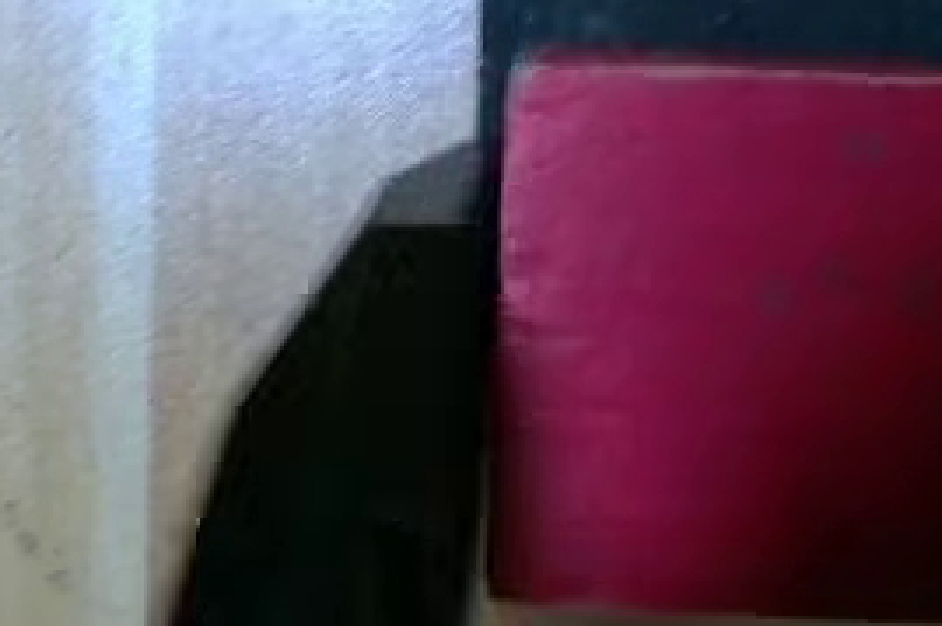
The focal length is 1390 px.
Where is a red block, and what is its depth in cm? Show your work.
Pixel: (779, 309)
Opposite edges: (767, 614), (789, 73)
Size in pixels = √((789 − 767)² + (614 − 73)²) = 541 px
Real size ≈ 3.8 cm
Depth = focal length × real size ÷ size in pixels = 1390 × 3.8 ÷ 541 = 9.8 cm
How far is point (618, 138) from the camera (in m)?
0.097
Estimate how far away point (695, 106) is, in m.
0.097
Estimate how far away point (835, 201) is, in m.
0.097
